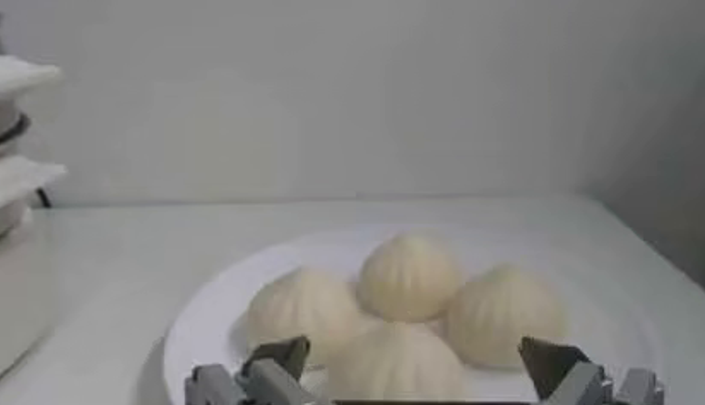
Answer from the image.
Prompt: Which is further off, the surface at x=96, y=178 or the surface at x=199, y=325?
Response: surface at x=96, y=178

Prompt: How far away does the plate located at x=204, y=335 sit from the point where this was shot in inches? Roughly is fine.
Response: 15

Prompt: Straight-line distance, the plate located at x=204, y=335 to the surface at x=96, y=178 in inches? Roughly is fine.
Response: 13

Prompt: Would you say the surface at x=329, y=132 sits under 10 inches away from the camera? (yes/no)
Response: no

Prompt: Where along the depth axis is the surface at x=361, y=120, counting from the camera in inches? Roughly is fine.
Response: 24

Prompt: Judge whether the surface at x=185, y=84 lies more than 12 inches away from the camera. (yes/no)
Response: yes

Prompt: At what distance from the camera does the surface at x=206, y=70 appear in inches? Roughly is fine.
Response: 23

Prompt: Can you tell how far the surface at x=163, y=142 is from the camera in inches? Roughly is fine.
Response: 24

